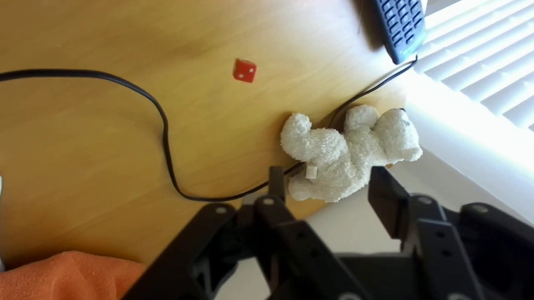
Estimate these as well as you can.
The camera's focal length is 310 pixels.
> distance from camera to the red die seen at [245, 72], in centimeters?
30.3 cm
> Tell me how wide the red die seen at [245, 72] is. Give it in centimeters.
2.2 cm
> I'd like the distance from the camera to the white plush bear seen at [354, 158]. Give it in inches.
15.6 in
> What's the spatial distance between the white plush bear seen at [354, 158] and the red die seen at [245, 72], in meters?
0.186 m
